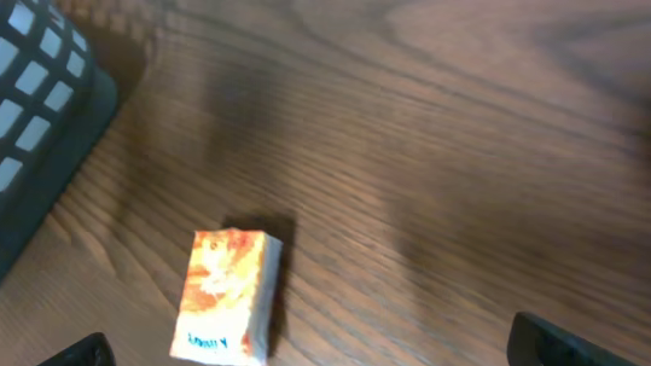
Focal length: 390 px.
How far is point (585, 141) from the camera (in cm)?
20.1
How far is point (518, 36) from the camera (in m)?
0.232
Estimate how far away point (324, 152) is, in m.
0.255
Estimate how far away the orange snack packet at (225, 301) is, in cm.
21.4
